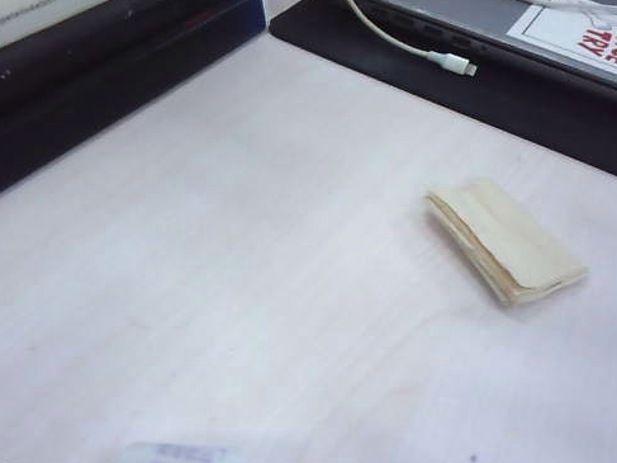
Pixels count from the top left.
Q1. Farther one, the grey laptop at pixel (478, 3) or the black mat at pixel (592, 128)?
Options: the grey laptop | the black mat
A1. the grey laptop

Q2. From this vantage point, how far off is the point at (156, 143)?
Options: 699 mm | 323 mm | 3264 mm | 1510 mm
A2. 323 mm

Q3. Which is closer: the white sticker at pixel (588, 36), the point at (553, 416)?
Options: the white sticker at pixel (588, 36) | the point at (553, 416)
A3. the point at (553, 416)

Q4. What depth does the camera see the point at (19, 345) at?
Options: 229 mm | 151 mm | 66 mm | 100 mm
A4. 229 mm

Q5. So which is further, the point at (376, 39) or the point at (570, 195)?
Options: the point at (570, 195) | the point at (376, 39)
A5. the point at (376, 39)

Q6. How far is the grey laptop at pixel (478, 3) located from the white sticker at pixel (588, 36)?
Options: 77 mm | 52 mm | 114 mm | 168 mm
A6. 77 mm

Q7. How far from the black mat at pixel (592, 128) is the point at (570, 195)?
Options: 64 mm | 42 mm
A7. 64 mm

